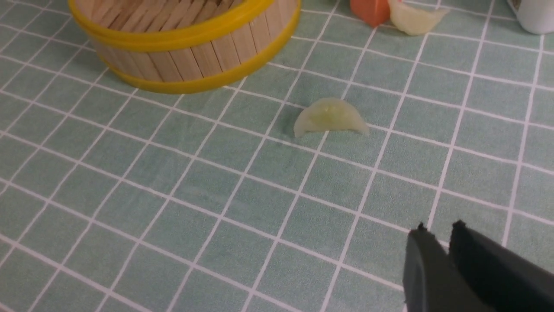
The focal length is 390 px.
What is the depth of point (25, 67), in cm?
42.9
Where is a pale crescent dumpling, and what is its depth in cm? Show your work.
Pixel: (330, 115)
Opposite edges: (297, 118), (360, 115)
Apparent size = √((360 − 297)² + (118 − 115)²) = 63 px
True size ≈ 5.1 cm
Depth = focal length × true size / apparent size = 390 × 5.1 / 63 = 31.6 cm
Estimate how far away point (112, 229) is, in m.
0.312
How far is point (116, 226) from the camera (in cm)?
31.3
